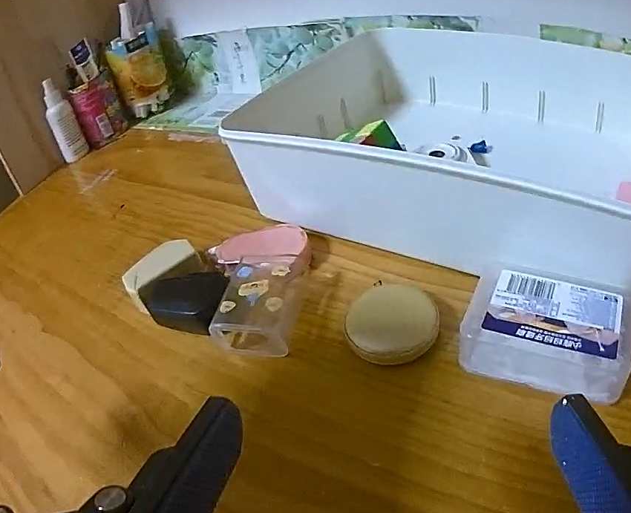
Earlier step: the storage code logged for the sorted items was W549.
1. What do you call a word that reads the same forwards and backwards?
A word that reads the same both ways is called a palindrome.
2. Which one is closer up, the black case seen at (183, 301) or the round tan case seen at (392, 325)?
the round tan case
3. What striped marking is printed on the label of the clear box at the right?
The label has a black-and-white barcode on it.
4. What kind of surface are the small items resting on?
They are resting on a brown wooden tabletop with visible grain.
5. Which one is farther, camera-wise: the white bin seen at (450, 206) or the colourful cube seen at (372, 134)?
the colourful cube
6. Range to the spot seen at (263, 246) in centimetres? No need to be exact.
about 33 centimetres
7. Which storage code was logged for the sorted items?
The storage code logged was W549.
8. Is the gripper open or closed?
Open, with its fingers apart
